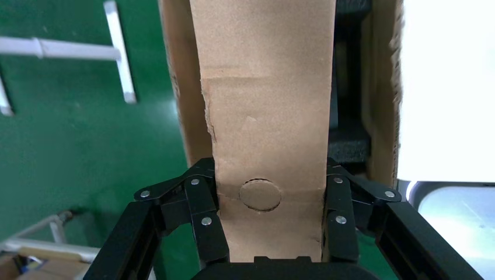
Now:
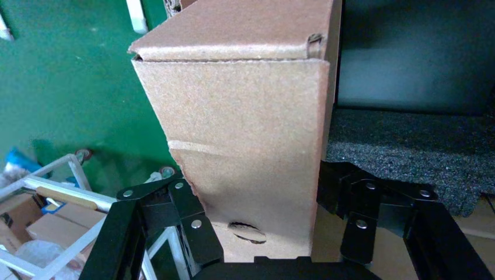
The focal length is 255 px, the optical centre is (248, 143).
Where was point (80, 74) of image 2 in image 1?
[72, 140]
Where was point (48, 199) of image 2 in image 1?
[30, 258]
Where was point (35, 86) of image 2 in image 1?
[26, 154]
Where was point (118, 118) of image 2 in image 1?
[104, 177]
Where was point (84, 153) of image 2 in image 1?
[67, 214]
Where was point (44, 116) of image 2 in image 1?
[29, 182]
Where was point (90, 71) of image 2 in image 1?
[82, 136]
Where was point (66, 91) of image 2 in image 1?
[56, 156]
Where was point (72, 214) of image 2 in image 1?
[55, 269]
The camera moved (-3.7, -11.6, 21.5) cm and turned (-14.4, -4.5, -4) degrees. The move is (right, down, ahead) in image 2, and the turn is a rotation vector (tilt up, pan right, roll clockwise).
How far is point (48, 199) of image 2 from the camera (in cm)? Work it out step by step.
Same point in image 1: (30, 258)
Lens distortion: small
Corrected for the turn = (30, 258) rotated by (14.4, 4.5, 4) degrees = (71, 171)
Parallax in y = 171 - 199 = -28 px
Pixels from centre = 171 - 143 = 28 px
Depth = (focal length × move down - pixels from centre × move ahead) / parallax = (255 × (-11.6) - 28 × 21.5) / (-28) = (-2958 - 602) / (-28) = -3560 / (-28) = 127.1 cm
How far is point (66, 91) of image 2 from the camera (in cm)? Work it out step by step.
Same point in image 1: (56, 156)
Lens distortion: small
Corrected for the turn = (56, 156) rotated by (14.4, 4.5, 4) degrees = (83, 80)
Parallax in x = 83 - 66 = 17 px
Pixels from centre = 83 - 248 = -165 px
Depth = (focal length × move right - pixels from centre × move ahead) / parallax = (255 × (-3.7) - (-165) × 21.5) / 17 = (-943.5 - (-3547.5)) / 17 = 2604 / 17 = 153.2 cm
